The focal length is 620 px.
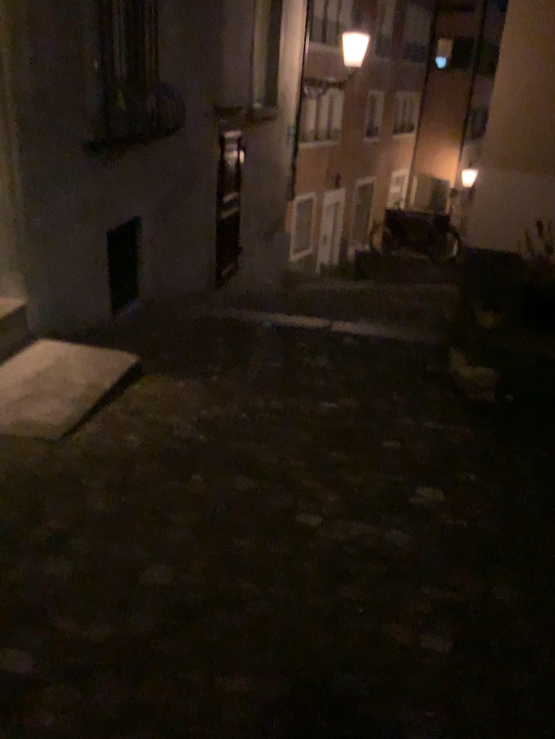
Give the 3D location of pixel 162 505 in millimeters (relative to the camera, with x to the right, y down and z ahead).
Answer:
(-426, 535, 2309)

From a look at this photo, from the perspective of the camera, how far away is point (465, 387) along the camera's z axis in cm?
385

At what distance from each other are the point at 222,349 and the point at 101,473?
6.41 feet

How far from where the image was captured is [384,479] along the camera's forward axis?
2693 millimetres

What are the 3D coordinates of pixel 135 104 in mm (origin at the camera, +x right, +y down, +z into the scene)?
(-981, -1801, 4336)

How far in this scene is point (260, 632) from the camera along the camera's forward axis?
1739 millimetres

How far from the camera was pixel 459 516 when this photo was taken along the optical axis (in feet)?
8.09

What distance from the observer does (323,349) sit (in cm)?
458

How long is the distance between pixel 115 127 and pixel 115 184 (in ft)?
1.50

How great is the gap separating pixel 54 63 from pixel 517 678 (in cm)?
366

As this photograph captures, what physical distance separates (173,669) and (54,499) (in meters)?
0.91

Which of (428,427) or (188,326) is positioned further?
(188,326)

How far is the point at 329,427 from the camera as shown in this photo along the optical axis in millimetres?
3186

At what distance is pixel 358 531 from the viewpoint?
7.48 ft

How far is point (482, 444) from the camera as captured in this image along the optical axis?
3.15 meters

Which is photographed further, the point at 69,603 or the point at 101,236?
the point at 101,236

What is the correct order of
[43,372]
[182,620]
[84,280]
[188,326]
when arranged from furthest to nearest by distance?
[188,326] > [84,280] > [43,372] > [182,620]

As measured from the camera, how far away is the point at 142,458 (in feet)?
8.61

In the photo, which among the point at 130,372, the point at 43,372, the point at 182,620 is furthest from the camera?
the point at 130,372

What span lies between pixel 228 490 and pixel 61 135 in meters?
2.46

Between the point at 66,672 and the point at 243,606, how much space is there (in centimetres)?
52

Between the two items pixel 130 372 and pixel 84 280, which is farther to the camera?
pixel 84 280

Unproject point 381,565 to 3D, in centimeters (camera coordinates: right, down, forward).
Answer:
(36, 69, 210)
